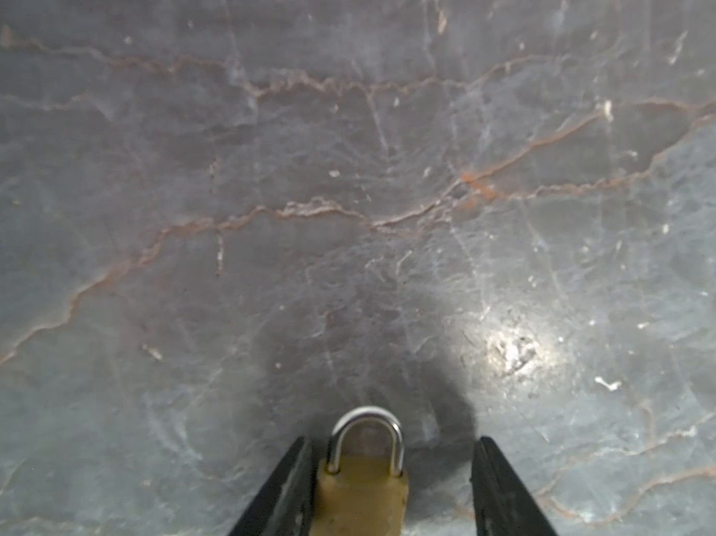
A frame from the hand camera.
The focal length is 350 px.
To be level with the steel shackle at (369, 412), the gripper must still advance 0.007 m.
